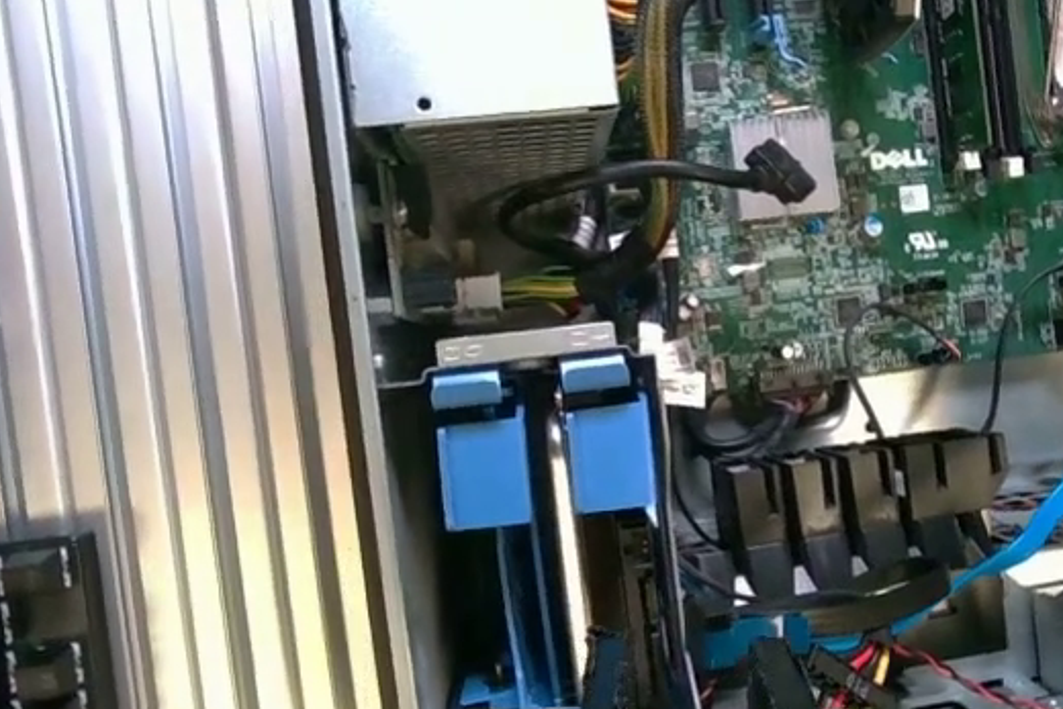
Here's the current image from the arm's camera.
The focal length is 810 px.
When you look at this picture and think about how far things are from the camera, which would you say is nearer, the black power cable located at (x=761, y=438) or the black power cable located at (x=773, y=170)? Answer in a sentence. The black power cable located at (x=773, y=170) is closer.
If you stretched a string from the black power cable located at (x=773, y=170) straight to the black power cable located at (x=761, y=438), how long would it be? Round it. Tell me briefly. Roughly 12 cm in a straight line.
